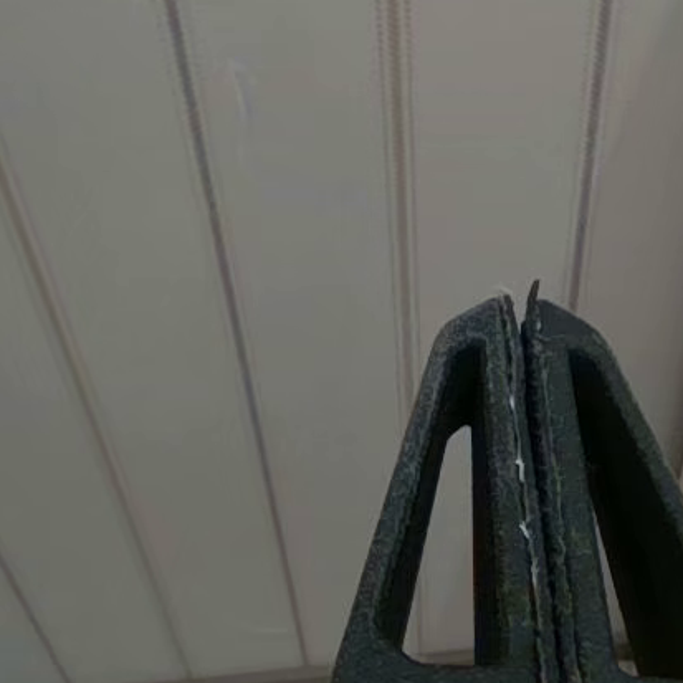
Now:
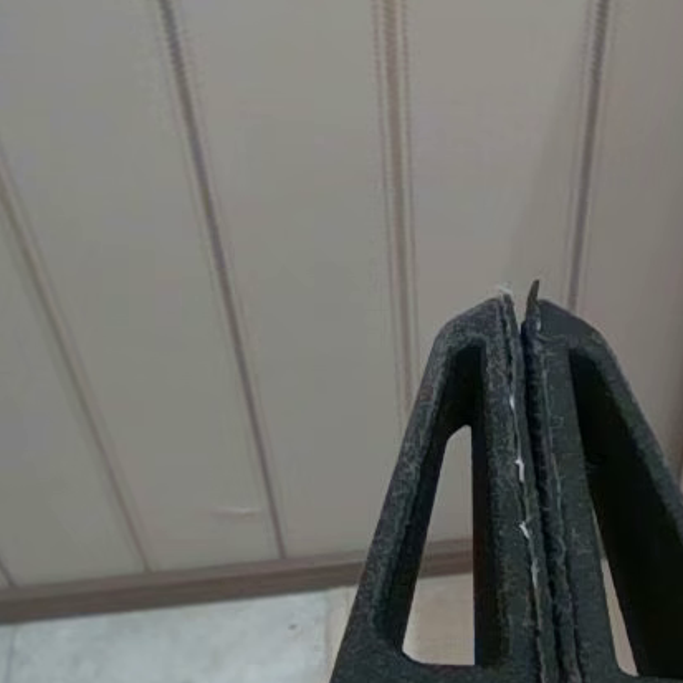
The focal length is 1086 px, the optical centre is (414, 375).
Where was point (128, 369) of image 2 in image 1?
[181, 532]
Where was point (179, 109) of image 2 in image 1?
[234, 354]
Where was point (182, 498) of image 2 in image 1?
[222, 624]
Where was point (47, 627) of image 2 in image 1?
out of view
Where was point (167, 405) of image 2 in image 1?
[213, 558]
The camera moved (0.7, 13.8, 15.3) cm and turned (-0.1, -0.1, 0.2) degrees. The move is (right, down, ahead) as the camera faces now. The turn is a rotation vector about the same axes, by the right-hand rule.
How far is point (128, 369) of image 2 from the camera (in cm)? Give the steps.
Same point in image 1: (181, 532)
Lens distortion: small
With the camera's turn undone = (181, 532) rotated by (0.1, 0.1, -0.2) degrees = (184, 531)
Shift in y = 531 - 369 = 162 px
Pixels from centre = 531 - 375 = 156 px
Depth = (focal length * move down - pixels from centre * move ahead) / shift = (1086 * 13.8 - 156 * 15.3) / 162 = (14986.8 - 2386.8) / 162 = 12600 / 162 = 77.8 cm
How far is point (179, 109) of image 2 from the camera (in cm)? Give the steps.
Same point in image 1: (234, 354)
Lens distortion: small
With the camera's turn undone = (234, 354) rotated by (0.1, 0.1, -0.2) degrees = (236, 353)
Shift in y = 353 - 109 = 244 px
Pixels from centre = 353 - 375 = -22 px
Depth = (focal length * move down - pixels from centre * move ahead) / shift = (1086 * 13.8 - (-22) * 15.3) / 244 = (14986.8 - (-336.6)) / 244 = 15323.4 / 244 = 62.8 cm
